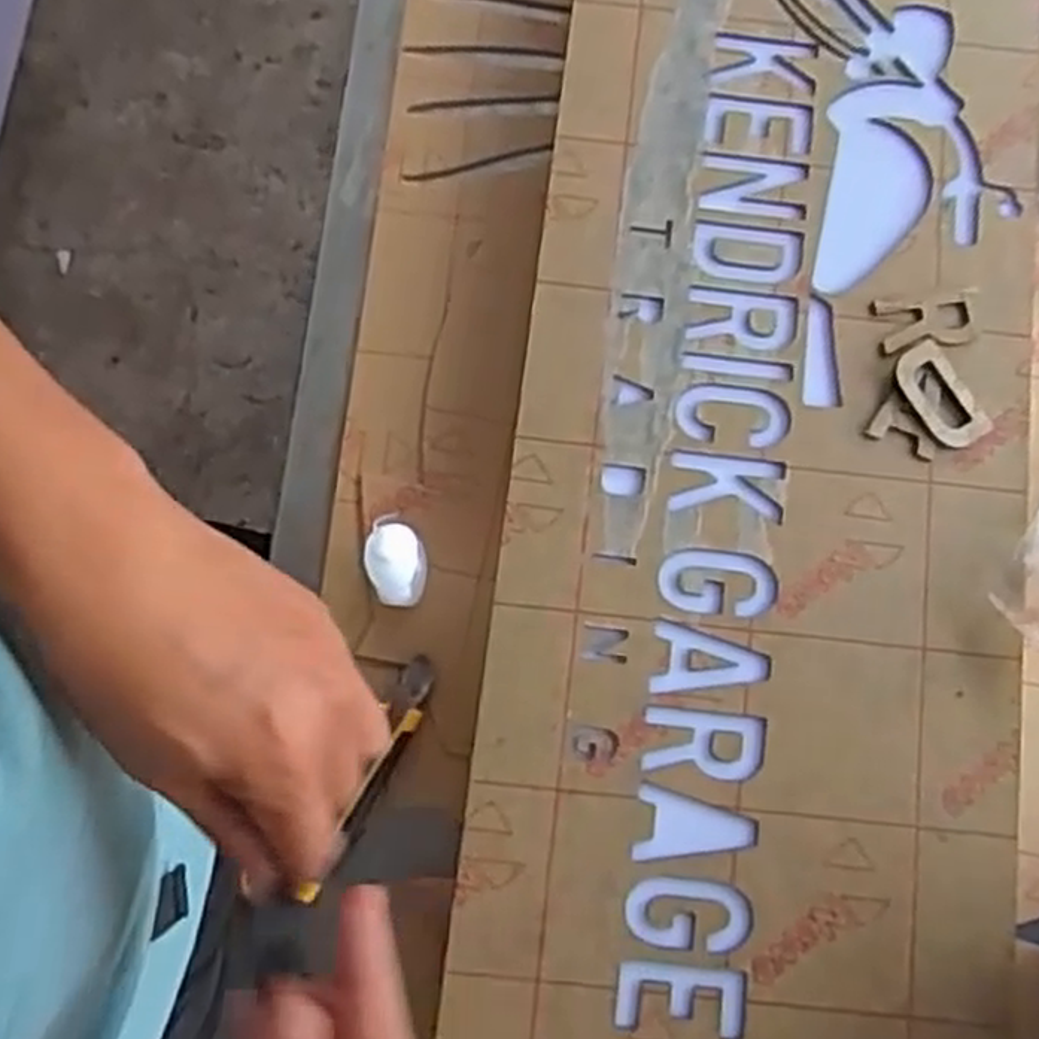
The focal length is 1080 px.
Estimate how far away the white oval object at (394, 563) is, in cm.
62.7
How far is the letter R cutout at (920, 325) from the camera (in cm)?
65.7
